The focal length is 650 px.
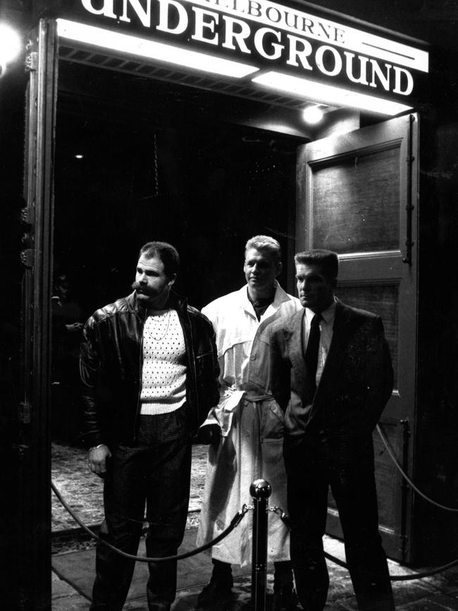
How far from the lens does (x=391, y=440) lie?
4965mm

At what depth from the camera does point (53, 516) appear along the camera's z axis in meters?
5.74

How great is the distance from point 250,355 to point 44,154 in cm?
195

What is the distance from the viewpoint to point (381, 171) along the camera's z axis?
5113 mm

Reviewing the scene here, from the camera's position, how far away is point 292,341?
3.93 metres

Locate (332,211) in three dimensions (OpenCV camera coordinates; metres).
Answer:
(0.89, -0.81, 5.52)

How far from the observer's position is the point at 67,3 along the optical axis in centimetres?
325

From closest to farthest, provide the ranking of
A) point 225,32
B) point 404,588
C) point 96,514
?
point 225,32 < point 404,588 < point 96,514

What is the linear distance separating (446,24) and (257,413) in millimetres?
3334

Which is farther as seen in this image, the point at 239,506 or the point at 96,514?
the point at 96,514

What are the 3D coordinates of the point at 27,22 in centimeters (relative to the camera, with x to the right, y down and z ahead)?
(-99, -139, 317)

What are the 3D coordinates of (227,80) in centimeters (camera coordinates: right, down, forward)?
(-1, -153, 439)

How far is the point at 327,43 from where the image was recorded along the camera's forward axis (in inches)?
163

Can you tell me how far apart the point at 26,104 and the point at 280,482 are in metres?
2.80

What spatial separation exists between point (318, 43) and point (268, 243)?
1305 millimetres

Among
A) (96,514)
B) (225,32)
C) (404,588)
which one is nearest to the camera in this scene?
(225,32)

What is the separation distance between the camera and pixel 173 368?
3.84m

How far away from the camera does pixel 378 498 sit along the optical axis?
16.7 ft

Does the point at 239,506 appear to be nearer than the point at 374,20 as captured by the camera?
Yes

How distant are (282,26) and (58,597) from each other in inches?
155

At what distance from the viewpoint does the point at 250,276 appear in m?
4.42

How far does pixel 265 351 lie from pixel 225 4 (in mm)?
2159

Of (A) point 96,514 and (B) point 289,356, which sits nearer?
(B) point 289,356
